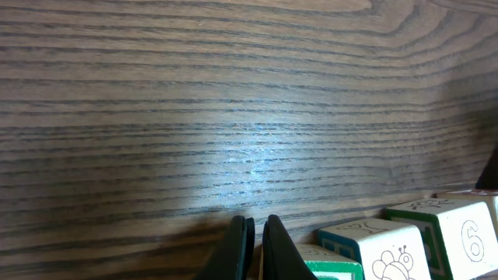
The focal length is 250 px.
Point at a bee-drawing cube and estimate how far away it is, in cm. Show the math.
Pixel: (386, 250)
Endpoints: (327, 249), (423, 249)
Size in pixels = 423 - 327 = 96 px
Physical size ≈ 3.8 cm
Distance from the camera = focal length × physical size / size in pixels = 250 × 3.8 / 96 = 9.9 cm
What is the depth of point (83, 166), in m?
0.101
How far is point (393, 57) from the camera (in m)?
0.155
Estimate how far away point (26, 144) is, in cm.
9.7
